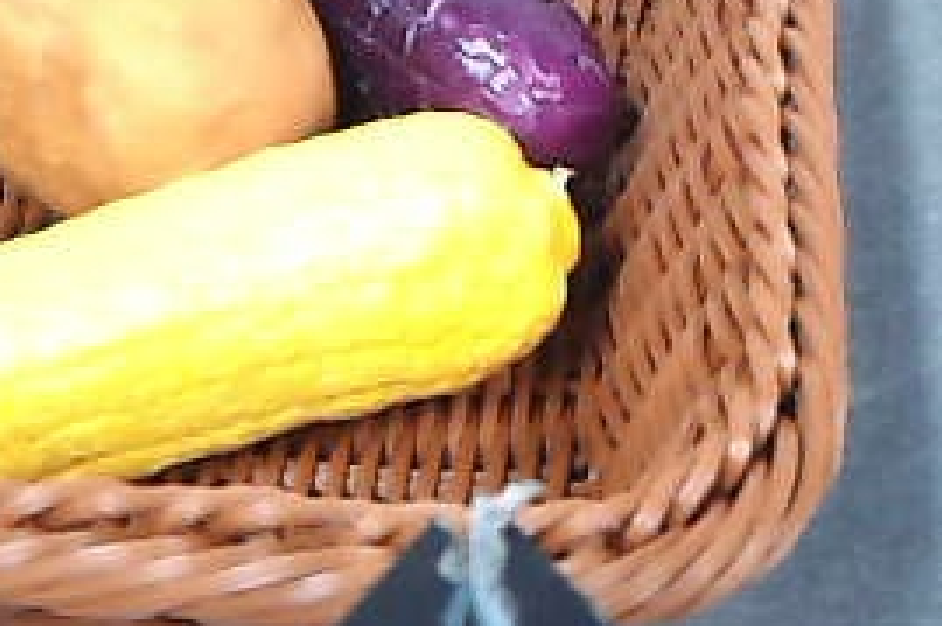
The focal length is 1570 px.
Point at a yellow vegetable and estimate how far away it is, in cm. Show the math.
Pixel: (358, 271)
Edges: (104, 208), (172, 458)
Size in the image = sqrt((172 - 104)**2 + (458 - 208)**2) = 259 px
Real size ~ 3.9 cm
Distance from the camera = focal length * real size / size in the image = 1570 * 3.9 / 259 = 23.6 cm
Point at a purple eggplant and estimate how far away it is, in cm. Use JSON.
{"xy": [435, 19], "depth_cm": 26.8}
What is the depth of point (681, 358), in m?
0.217
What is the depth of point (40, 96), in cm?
25.2
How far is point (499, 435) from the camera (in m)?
0.259
